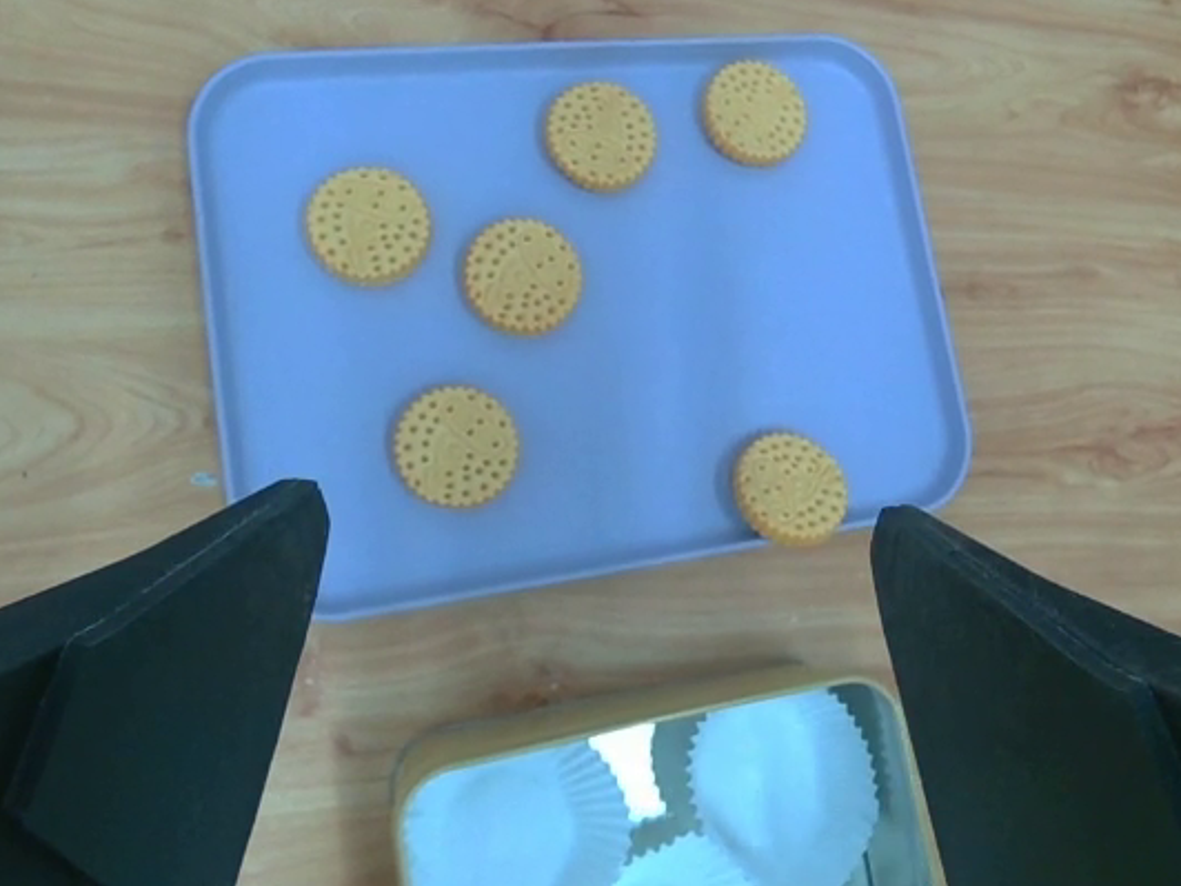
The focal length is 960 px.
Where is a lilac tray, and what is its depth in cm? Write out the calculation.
Location: (707, 296)
Opposite edges: (209, 354), (926, 228)
Size in the image = √((926 - 209)² + (354 - 228)²) = 728 px
Real size ≈ 31.3 cm
Distance from the camera = focal length · real size / size in the image = 960 · 31.3 / 728 = 41.3 cm
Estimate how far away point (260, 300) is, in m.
0.369
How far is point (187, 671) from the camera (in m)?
0.102
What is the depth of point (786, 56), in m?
0.442
